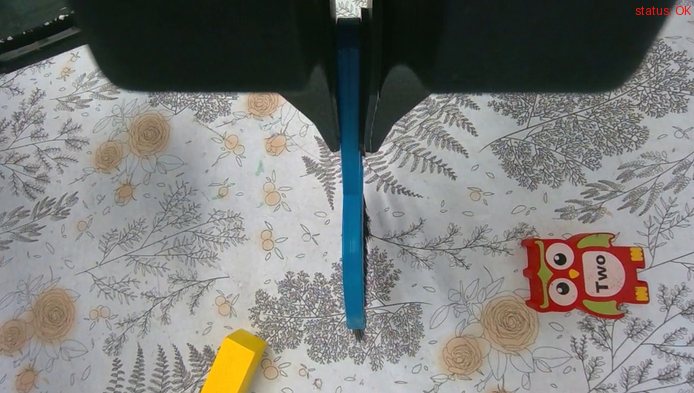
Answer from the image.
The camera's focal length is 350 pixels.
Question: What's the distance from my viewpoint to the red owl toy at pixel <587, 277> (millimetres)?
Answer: 230

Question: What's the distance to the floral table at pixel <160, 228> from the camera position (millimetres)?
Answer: 293

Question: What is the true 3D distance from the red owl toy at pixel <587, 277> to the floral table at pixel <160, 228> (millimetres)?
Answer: 321

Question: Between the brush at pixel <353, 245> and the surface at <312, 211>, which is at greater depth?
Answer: surface at <312, 211>

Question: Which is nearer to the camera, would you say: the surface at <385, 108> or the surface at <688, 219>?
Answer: surface at <385, 108>

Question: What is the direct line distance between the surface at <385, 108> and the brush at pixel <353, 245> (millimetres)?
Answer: 68

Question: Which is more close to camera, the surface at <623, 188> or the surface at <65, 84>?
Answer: surface at <623, 188>

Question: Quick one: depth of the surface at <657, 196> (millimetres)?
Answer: 245

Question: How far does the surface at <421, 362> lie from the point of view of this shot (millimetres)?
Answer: 252

